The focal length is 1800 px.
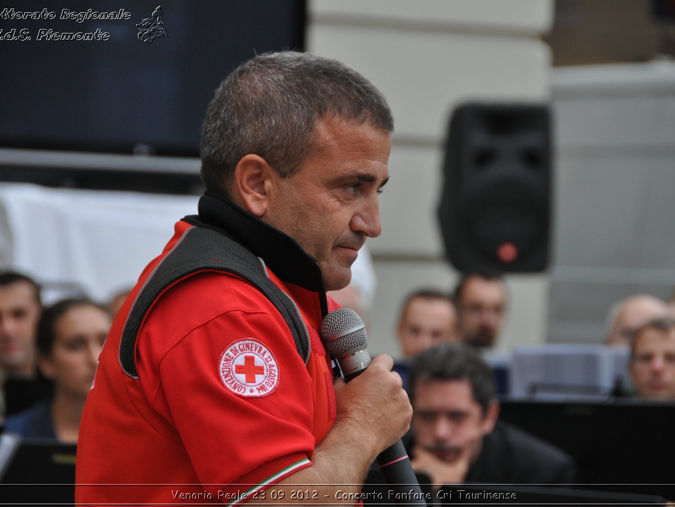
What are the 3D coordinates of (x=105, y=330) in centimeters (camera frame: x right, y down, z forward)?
(-119, 39, 918)

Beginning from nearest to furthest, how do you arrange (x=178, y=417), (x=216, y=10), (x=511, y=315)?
(x=178, y=417) < (x=216, y=10) < (x=511, y=315)

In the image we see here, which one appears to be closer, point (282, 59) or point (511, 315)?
point (282, 59)

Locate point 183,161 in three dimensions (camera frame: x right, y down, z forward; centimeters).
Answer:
(-101, -60, 1183)

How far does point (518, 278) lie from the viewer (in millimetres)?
14369

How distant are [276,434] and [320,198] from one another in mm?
686

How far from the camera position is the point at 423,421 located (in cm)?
849

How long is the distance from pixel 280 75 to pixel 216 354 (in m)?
0.78

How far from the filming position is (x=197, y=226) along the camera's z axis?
343cm

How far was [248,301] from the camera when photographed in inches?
120

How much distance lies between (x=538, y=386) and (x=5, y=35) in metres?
3.60

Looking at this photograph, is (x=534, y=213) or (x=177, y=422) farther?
(x=534, y=213)

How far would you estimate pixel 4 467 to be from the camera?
5926mm

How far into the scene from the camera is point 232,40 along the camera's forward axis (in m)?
10.7

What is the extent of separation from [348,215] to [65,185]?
942cm

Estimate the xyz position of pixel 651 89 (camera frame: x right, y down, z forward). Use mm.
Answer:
(4933, -2571, 28230)

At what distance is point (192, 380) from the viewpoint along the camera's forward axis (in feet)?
9.59

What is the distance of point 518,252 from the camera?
11316mm

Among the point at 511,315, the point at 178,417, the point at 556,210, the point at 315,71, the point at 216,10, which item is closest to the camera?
the point at 178,417

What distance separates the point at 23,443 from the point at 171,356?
3152 mm

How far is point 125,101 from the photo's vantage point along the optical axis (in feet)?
35.6

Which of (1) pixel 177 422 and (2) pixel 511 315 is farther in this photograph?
(2) pixel 511 315

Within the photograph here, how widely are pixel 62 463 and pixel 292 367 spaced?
305cm
